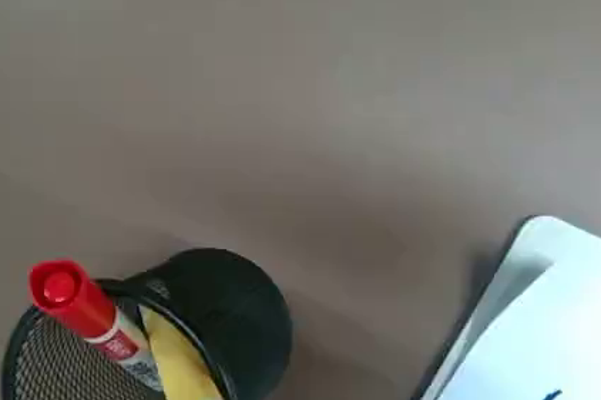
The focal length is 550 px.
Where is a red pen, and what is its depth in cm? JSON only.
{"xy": [61, 288], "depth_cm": 14.7}
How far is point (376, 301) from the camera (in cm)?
24.8
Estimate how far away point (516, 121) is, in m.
0.22
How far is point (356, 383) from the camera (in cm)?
25.8
